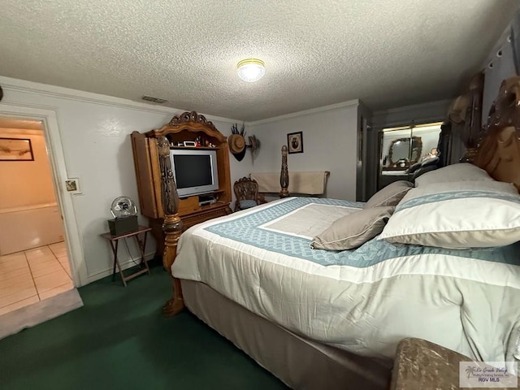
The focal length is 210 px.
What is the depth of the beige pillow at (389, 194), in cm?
155.2
